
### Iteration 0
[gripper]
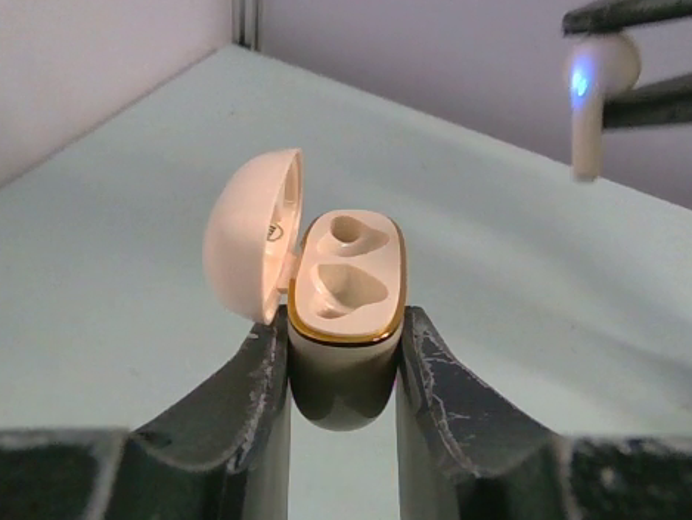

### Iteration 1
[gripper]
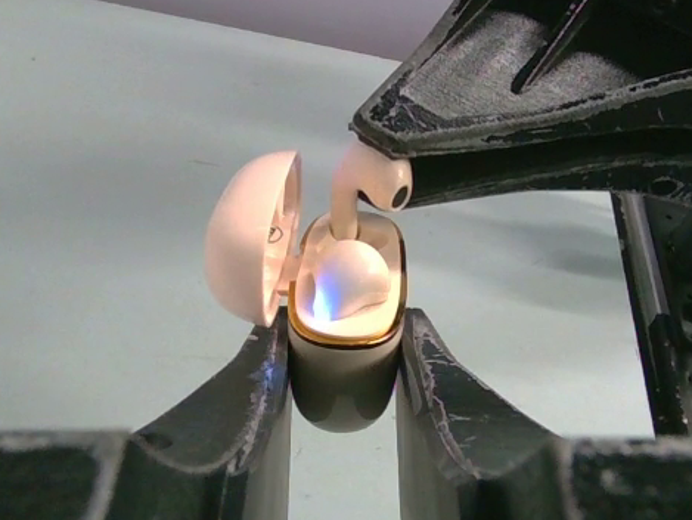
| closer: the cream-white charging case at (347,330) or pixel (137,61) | cream-white charging case at (347,330) |
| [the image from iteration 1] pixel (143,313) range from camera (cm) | 46.5 |
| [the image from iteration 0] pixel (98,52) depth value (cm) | 65.4 |
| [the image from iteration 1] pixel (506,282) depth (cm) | 52.8 |
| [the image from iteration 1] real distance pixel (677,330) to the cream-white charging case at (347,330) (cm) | 47.0 |
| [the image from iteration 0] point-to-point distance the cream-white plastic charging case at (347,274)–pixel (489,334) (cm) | 43.0 |
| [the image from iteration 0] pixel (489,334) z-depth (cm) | 53.8 |
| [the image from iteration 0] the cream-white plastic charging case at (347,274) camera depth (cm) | 13.0 |
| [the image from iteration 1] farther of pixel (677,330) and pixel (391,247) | pixel (677,330) |
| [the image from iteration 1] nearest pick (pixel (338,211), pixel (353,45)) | pixel (338,211) |
